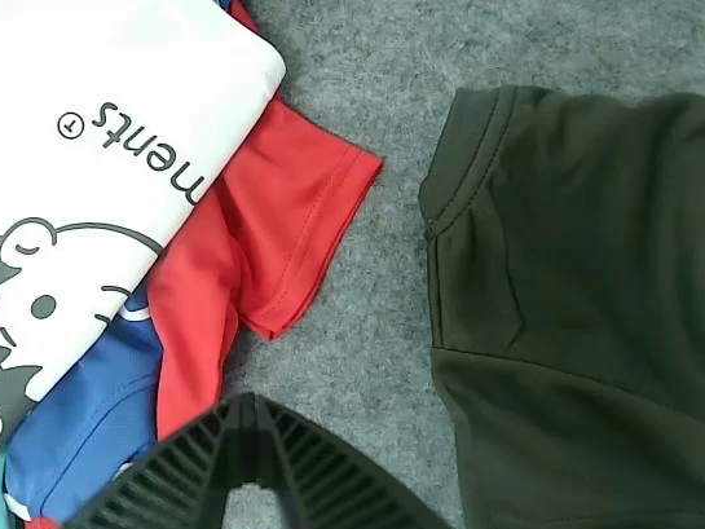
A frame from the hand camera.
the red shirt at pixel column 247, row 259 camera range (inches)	10.7
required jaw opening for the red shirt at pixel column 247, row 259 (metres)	0.067
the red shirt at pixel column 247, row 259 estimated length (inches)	5.6
